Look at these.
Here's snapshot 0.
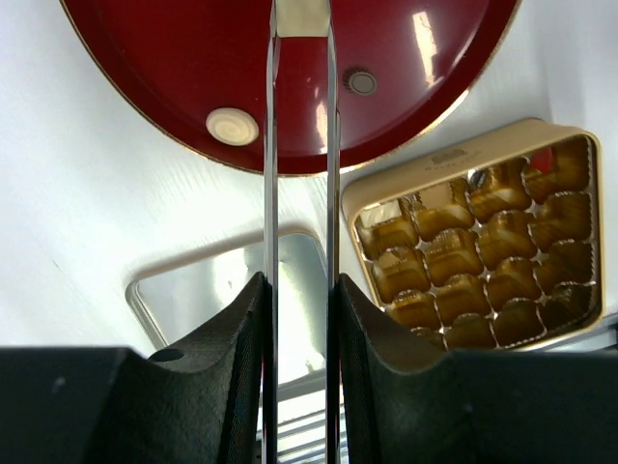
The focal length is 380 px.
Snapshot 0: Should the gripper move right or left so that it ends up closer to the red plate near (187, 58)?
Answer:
left
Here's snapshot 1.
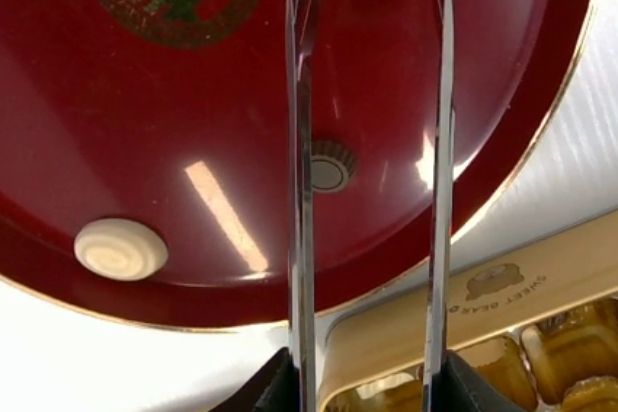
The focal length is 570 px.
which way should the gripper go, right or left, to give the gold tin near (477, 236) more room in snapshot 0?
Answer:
left
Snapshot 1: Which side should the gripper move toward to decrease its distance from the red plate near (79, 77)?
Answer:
left
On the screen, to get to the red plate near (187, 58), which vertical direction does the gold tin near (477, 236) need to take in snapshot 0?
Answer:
up
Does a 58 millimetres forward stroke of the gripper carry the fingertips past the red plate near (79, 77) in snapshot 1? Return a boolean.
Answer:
false
